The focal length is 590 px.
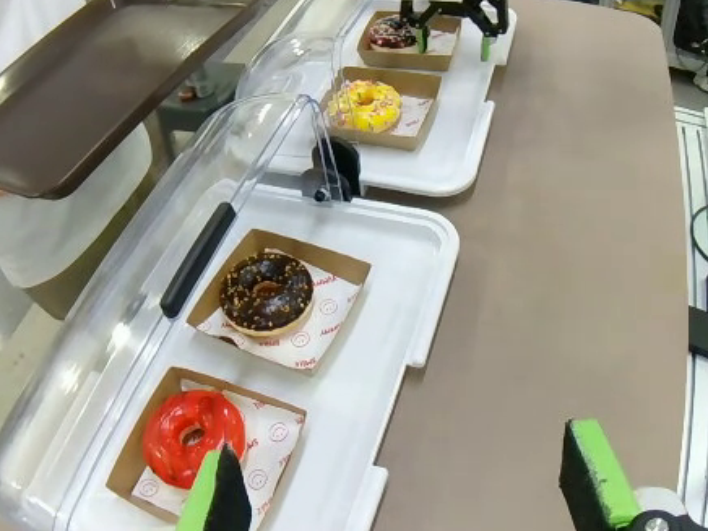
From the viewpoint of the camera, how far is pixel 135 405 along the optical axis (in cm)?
51.7

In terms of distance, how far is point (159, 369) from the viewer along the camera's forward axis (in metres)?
0.546

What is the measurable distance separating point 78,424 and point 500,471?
0.335 m

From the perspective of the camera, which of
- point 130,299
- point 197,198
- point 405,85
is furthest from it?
point 405,85

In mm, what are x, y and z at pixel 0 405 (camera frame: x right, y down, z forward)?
(-1056, 414, 1508)

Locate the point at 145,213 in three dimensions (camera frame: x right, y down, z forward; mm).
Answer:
(-164, -41, 442)

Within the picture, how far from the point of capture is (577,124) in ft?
2.377

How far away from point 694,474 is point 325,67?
1.989ft

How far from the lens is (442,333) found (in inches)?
21.92

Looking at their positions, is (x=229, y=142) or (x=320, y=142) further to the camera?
(x=320, y=142)

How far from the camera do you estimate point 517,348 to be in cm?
53.8

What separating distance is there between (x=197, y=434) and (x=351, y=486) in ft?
0.455

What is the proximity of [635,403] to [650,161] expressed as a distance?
338 millimetres

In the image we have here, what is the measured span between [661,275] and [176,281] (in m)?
0.487

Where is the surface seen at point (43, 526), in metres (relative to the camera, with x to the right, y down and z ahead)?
(-0.188, 0.158, 0.297)

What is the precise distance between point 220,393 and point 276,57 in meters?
0.326

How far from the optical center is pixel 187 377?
0.519 metres

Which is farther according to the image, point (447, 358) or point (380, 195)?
point (380, 195)

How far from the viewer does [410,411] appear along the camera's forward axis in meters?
0.511

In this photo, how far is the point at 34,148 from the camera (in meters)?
0.472

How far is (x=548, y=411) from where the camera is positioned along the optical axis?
497mm

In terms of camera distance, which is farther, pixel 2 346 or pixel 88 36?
pixel 2 346

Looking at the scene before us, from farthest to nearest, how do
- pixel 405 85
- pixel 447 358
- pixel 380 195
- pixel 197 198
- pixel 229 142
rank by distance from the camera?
1. pixel 405 85
2. pixel 380 195
3. pixel 447 358
4. pixel 229 142
5. pixel 197 198
